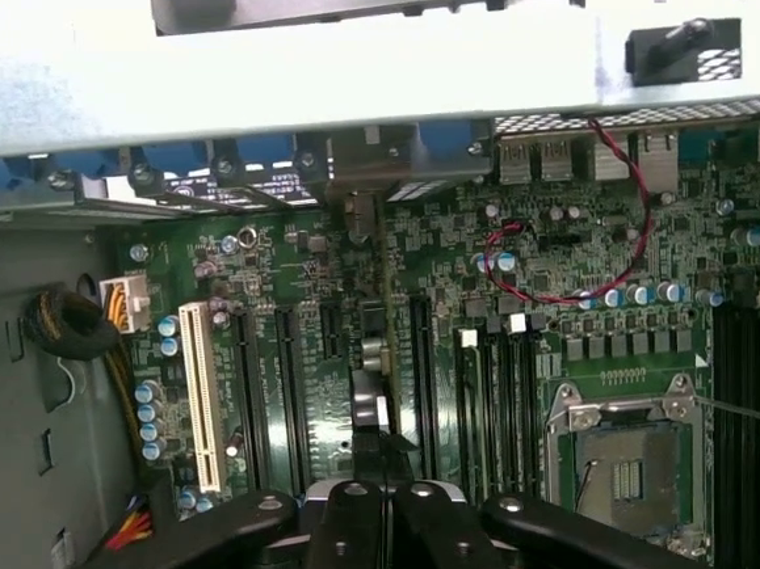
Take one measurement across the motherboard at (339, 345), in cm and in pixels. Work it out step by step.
Real span ≈ 27.5 cm
Edge pixels: (131, 345), (713, 345)
Span in pixels = 713 - 131 = 582 px
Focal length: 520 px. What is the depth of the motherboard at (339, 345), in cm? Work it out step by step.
Depth = focal length × real span / span in pixels = 520 × 27.5 / 582 = 24.6 cm
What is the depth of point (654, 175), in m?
0.207
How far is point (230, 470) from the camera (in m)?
0.244
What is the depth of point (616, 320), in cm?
24.1
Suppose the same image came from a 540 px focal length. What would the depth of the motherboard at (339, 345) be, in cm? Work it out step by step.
Depth = focal length × real span / span in pixels = 540 × 27.5 / 582 = 25.5 cm
